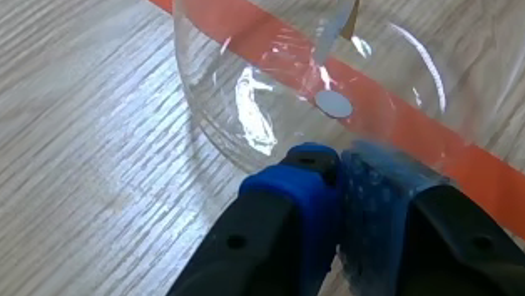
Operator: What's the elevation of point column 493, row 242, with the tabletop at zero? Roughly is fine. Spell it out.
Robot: Nine centimetres
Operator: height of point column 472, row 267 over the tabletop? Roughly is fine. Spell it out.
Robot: Nine centimetres
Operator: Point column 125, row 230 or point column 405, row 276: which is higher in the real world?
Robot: Point column 405, row 276
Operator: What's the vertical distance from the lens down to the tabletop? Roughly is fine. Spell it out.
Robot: Seventeen centimetres
